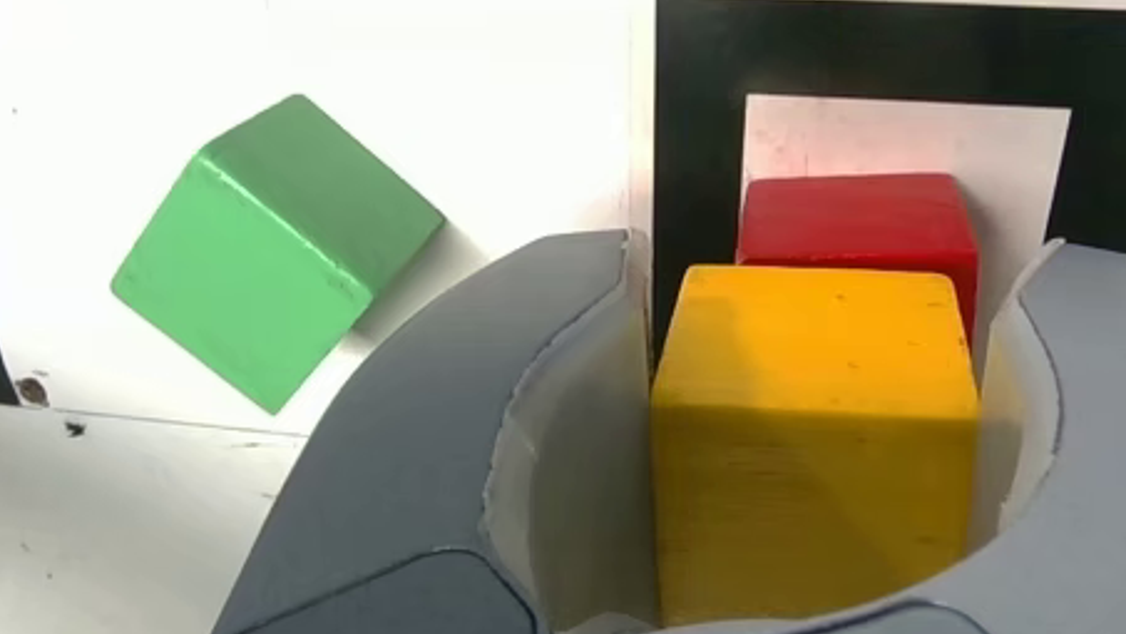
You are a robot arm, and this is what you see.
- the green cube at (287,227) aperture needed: 5.3cm
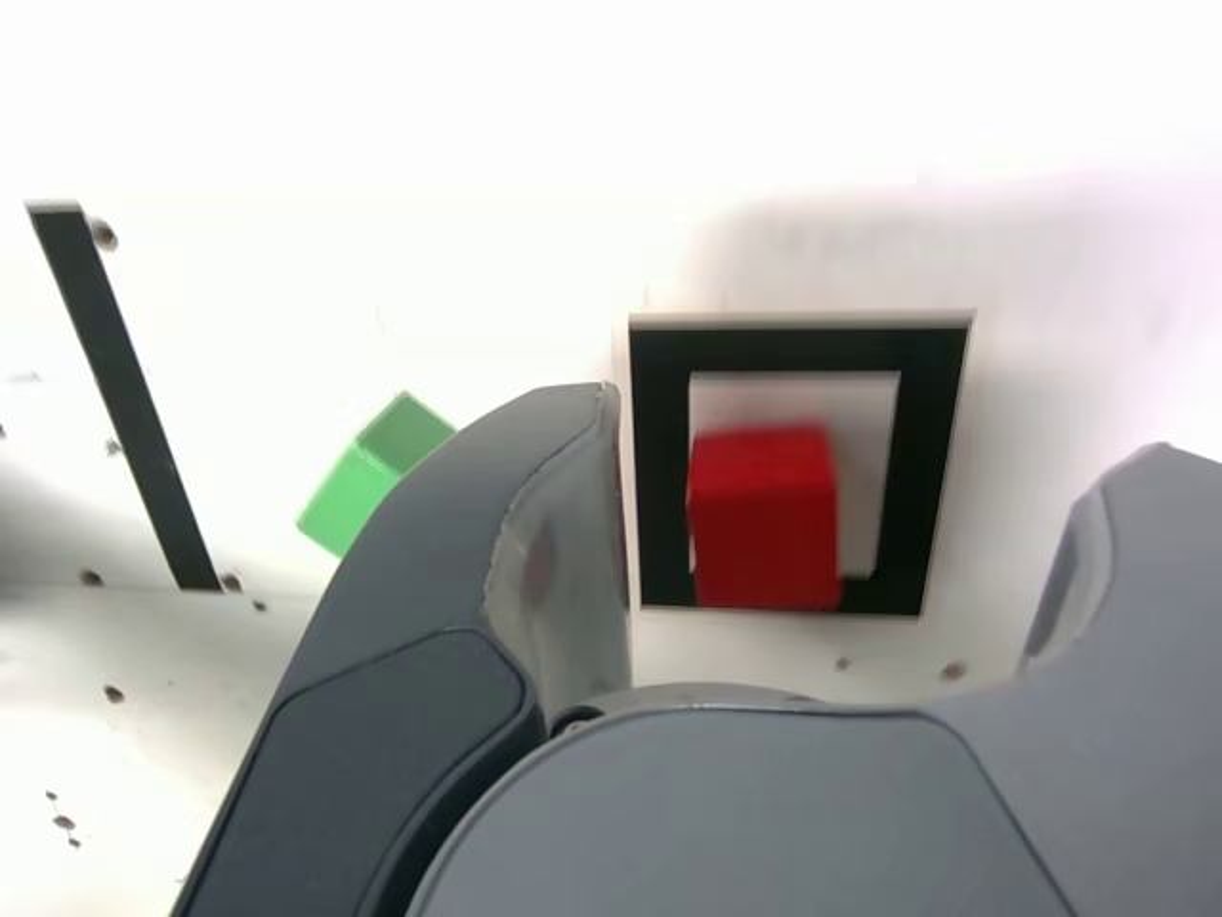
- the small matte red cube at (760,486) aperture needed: 3.9cm
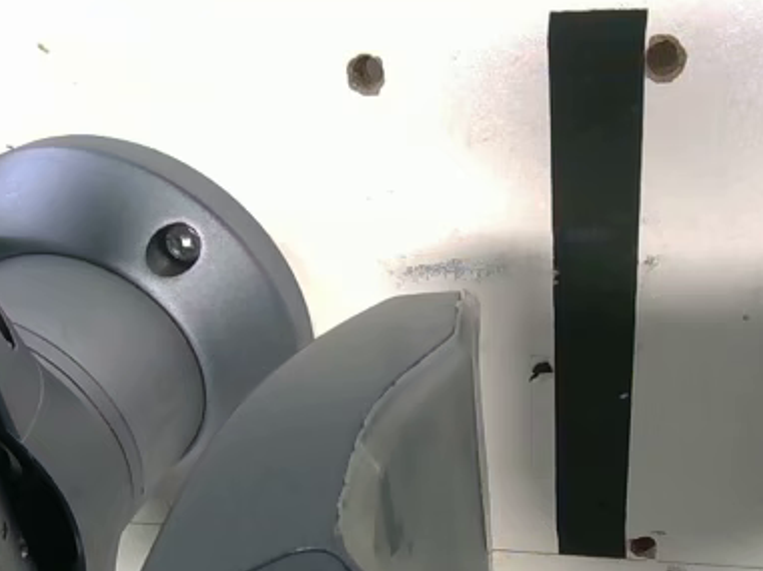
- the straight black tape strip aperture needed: 1.9cm
